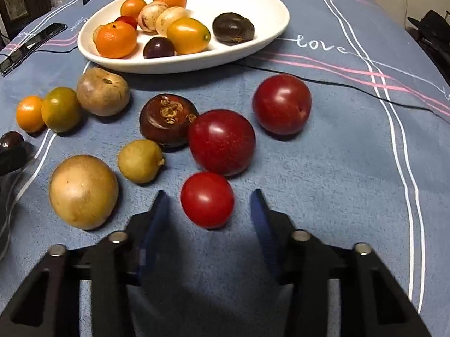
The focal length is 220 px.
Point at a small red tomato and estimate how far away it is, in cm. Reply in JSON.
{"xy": [207, 200], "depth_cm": 10.2}
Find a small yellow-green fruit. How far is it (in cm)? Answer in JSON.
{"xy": [140, 160], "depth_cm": 11.8}
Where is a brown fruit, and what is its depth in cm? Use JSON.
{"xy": [168, 120], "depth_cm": 13.8}
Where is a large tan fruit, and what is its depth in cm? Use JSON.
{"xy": [83, 191], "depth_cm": 9.8}
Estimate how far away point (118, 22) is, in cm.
18.7
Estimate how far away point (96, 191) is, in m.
0.102
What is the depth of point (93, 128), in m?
0.161
